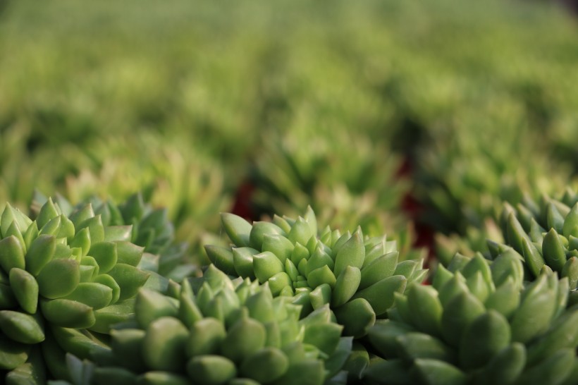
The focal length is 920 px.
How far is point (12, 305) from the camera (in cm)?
37.2
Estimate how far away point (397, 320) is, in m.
0.350
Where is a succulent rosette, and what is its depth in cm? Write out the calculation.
Position in the image: (318, 266)
Endpoints: (206, 247), (419, 281)
Apparent size = √((419 − 206)² + (281 − 247)²) = 216 px
True size ≈ 8.8 cm
Distance = focal length × true size ÷ apparent size = 920 × 8.8 ÷ 216 = 37.5 cm
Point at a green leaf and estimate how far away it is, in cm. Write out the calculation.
Position in the image: (165, 345)
Endpoints: (163, 370), (168, 316)
Apparent size = √((168 − 163)² + (370 − 316)²) = 54 px
True size ≈ 1.9 cm
Distance = focal length × true size ÷ apparent size = 920 × 1.9 ÷ 54 = 32.4 cm
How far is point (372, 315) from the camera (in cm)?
36.1
